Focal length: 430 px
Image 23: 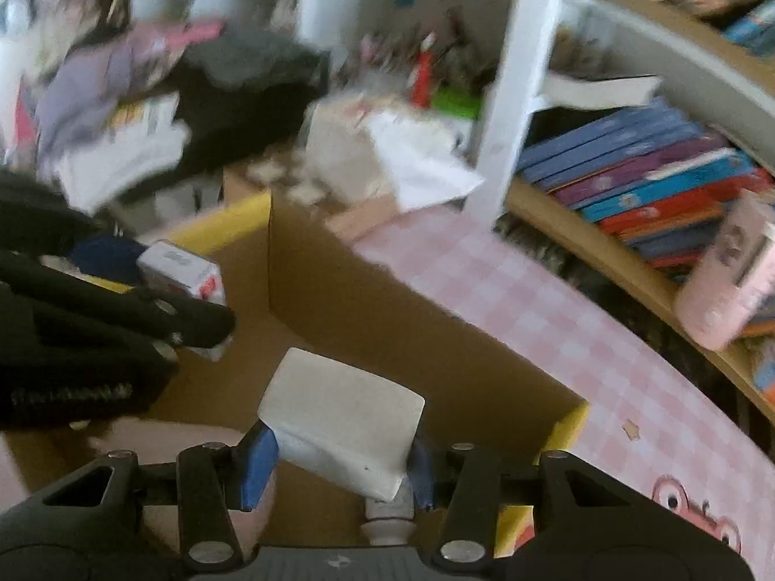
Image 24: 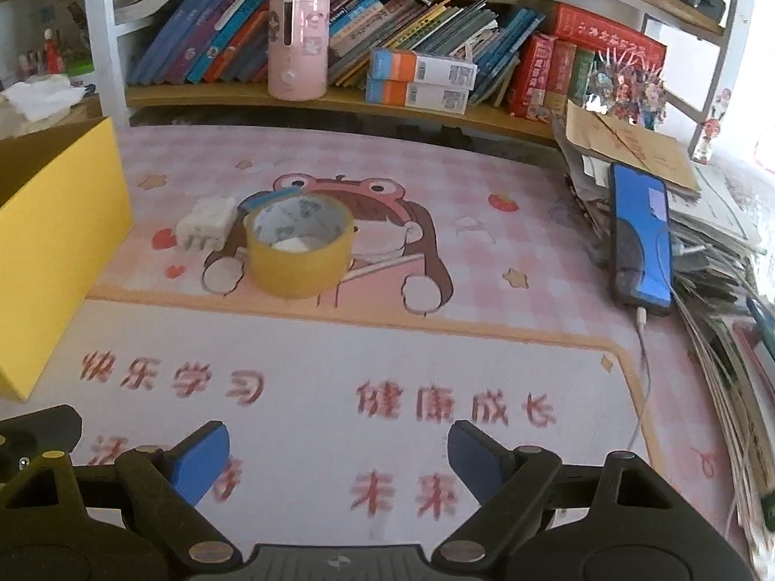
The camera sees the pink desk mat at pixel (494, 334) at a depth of 12 inches.
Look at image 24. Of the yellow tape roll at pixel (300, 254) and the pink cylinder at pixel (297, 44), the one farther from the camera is the pink cylinder.
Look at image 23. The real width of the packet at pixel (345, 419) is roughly 2 inches.
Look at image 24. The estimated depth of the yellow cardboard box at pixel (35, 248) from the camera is 10 inches.
